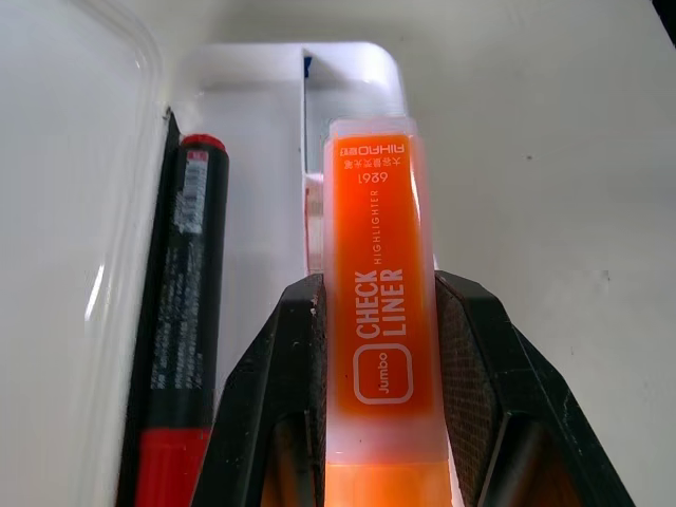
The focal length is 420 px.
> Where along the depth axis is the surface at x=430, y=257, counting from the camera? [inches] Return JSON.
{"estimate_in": 3.9}
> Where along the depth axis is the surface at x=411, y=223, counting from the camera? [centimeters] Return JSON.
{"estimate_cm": 10.0}
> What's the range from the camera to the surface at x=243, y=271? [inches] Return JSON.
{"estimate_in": 5.4}
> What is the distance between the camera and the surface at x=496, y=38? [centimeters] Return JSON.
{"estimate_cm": 19.6}
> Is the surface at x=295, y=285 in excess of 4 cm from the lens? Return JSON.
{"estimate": true}
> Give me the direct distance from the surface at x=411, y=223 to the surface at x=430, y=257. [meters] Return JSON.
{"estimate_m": 0.009}
